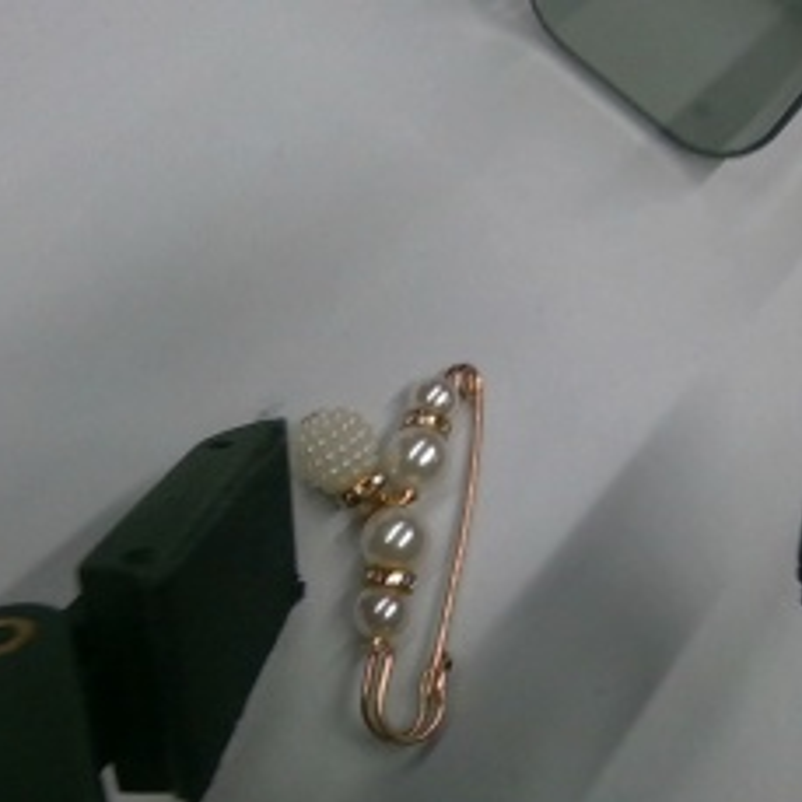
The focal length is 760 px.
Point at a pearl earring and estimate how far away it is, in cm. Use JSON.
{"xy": [372, 474], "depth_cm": 11.4}
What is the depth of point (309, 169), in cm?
13.5
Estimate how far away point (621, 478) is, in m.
0.127
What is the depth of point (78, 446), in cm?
10.9
